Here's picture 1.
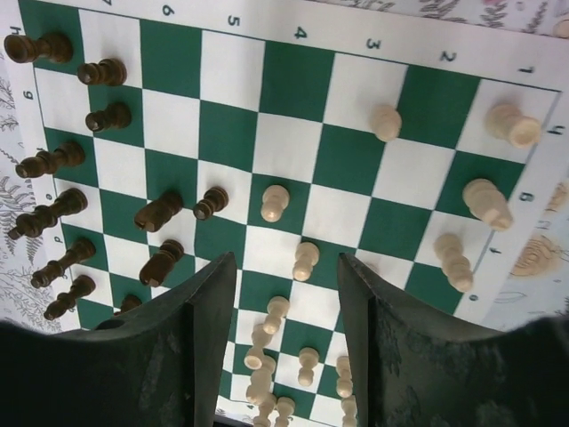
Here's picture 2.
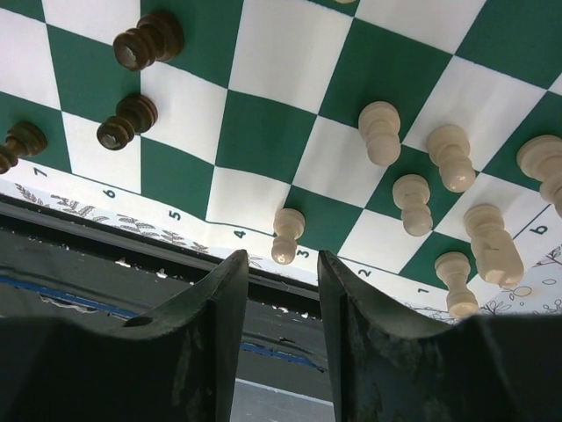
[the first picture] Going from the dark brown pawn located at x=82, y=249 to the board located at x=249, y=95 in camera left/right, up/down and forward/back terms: 13.6 cm to the right, 9.4 cm up and 6.6 cm back.
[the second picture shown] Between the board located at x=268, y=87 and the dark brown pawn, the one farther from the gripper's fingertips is the dark brown pawn.
